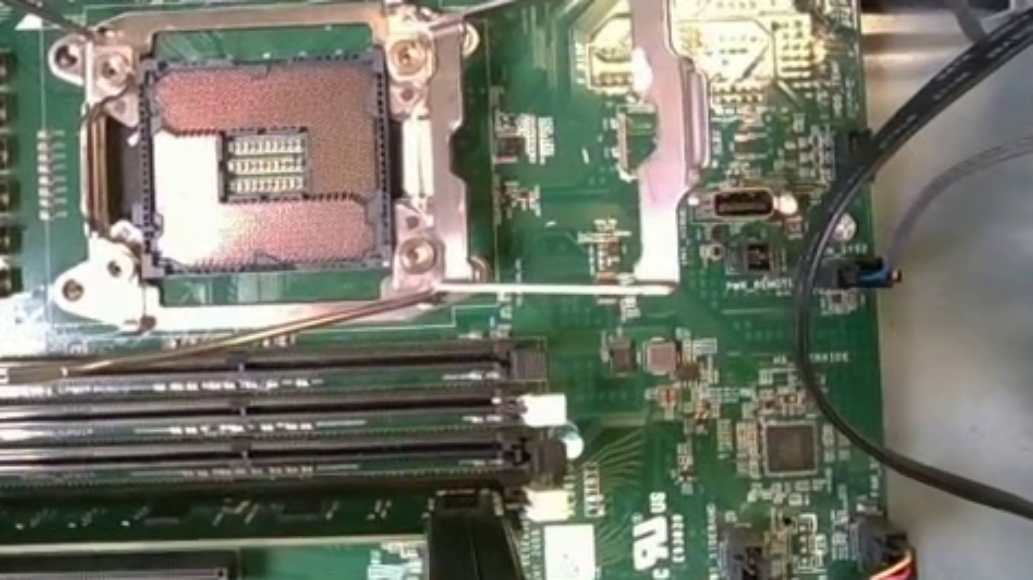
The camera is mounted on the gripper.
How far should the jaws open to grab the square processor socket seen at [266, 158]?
5.7 cm
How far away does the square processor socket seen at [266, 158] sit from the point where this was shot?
20.5 cm
